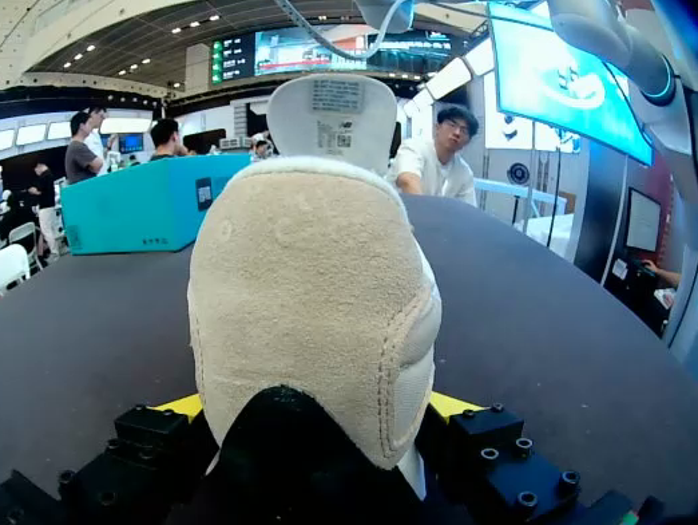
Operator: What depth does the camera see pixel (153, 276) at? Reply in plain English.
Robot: Maybe 28.2 cm.
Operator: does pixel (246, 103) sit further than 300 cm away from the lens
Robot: Yes
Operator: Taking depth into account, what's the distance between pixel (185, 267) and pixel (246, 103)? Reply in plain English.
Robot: About 735.7 cm.
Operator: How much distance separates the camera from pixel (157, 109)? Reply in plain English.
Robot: Roughly 575.9 cm.
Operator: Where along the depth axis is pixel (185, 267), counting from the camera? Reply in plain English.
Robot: Estimated at 31.1 cm.
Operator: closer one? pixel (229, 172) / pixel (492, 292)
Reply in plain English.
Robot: Closer: pixel (492, 292)
